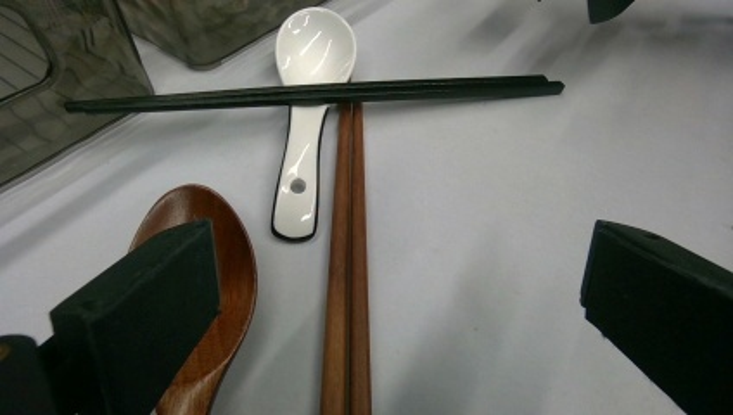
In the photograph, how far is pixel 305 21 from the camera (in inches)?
7.98

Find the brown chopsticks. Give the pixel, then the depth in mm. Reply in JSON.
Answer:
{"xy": [346, 260], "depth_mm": 139}

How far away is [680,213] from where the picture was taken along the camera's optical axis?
17.6 centimetres

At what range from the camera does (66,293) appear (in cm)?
12.6

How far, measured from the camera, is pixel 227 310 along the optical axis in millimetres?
118

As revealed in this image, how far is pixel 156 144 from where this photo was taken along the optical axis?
0.554ft

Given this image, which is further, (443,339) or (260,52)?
(260,52)

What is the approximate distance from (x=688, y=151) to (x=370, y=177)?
17.9cm

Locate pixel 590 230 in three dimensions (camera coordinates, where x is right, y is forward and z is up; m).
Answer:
(0.100, 0.164, -0.011)

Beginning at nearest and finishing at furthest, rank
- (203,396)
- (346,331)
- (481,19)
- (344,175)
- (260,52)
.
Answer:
1. (203,396)
2. (346,331)
3. (344,175)
4. (260,52)
5. (481,19)

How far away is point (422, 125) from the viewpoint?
0.635 feet

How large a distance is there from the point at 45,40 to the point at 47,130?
35 mm

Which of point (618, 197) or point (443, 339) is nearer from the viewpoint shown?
point (443, 339)

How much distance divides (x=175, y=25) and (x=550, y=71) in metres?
0.22

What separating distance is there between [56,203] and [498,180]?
0.19 meters

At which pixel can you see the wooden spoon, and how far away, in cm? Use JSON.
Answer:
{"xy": [234, 251], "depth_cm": 12.7}

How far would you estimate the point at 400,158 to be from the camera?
17.8cm

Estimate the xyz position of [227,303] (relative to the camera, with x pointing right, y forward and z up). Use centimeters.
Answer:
(-4.4, 11.9, -3.1)

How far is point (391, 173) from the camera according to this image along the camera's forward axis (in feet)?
0.56
